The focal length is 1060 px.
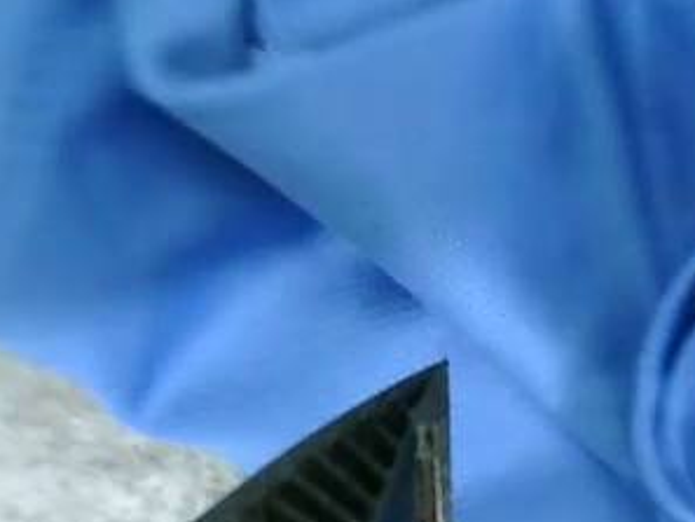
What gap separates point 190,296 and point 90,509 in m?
0.041

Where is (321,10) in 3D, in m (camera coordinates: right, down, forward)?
(-0.003, -0.032, 0.136)

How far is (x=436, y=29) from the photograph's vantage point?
13.2 cm

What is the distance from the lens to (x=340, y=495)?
109mm

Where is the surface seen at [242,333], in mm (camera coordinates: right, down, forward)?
(-15, 10, 155)

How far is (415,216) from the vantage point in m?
0.139

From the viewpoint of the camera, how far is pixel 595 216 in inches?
5.44

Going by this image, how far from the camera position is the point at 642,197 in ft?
0.450

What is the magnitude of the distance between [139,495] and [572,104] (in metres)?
0.090

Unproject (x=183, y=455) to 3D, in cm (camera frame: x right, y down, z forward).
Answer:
(-2.5, 2.9, 16.7)

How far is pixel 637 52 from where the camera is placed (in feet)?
0.437

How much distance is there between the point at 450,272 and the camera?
0.140m

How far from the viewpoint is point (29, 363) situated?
0.163 metres

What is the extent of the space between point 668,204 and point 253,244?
2.28 inches

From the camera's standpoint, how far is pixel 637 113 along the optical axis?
0.135m

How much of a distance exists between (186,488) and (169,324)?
29 mm
